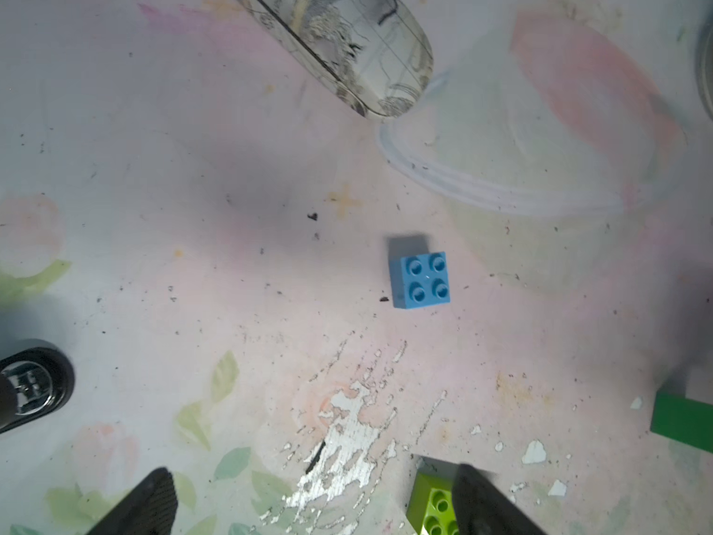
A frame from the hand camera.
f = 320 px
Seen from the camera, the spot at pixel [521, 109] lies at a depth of 26.4 centimetres.
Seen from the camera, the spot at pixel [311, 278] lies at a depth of 21.0 centimetres.
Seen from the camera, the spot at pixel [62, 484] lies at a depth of 15.8 centimetres.
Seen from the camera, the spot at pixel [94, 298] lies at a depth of 17.0 centimetres.
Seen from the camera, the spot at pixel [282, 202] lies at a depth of 20.7 centimetres.
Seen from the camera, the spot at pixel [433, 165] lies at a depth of 24.0 centimetres.
